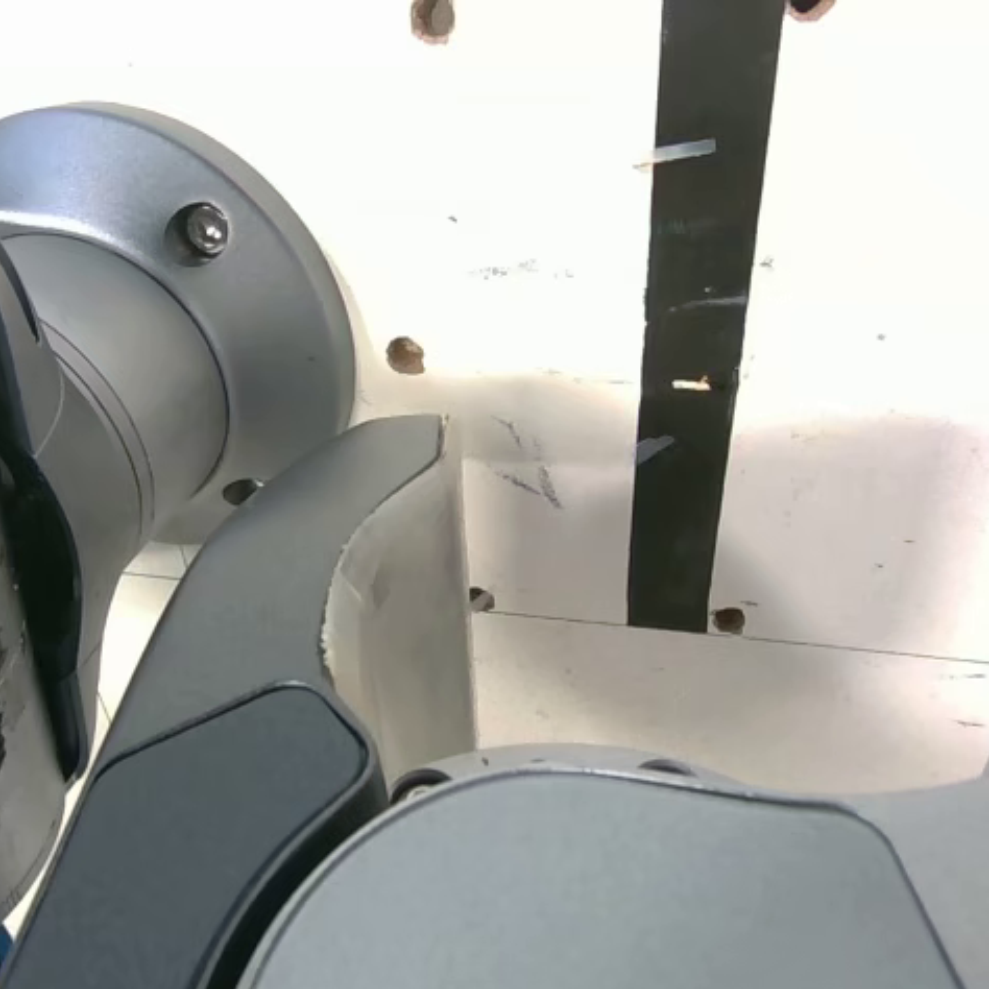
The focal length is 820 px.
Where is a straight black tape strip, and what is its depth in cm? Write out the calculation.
Location: (702, 314)
Endpoints: (645, 308), (745, 317)
Span in pixels = sqrt((745 - 645)^2 + (317 - 308)^2) = 100 px
Physical span: about 2.0 cm
Depth = focal length * physical span / span in pixels = 820 * 2.0 / 100 = 16.4 cm
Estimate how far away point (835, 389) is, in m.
0.170
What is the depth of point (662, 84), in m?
0.147
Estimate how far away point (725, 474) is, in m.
0.186
